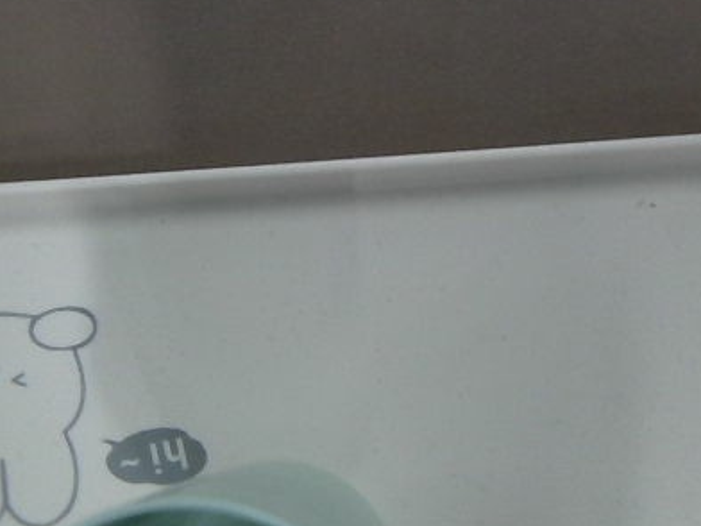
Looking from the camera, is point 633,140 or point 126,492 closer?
point 633,140

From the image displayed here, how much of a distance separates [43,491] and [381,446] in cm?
9.7

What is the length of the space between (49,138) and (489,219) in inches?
4.94

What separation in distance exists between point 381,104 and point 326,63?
0.019 m

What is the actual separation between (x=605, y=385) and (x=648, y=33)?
3.78 inches

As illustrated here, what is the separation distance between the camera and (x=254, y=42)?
8.88 inches

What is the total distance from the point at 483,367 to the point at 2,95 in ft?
0.509

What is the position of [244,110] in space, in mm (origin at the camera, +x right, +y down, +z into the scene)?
(-30, -43, 228)

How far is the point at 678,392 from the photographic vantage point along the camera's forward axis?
22.7 cm

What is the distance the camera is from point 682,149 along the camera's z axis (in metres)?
0.215

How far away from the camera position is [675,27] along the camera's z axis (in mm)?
219

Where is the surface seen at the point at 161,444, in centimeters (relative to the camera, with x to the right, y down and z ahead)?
(-5.3, 5.1, 23.6)

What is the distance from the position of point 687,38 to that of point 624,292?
7.0 centimetres

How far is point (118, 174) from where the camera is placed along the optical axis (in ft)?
0.760

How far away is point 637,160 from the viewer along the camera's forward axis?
0.712ft

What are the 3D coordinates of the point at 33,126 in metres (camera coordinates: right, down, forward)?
(-0.090, -0.039, 0.232)

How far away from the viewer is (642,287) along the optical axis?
224mm

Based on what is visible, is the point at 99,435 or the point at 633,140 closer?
the point at 633,140

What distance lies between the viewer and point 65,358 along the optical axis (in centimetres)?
23.4

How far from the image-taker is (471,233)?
22.4 centimetres
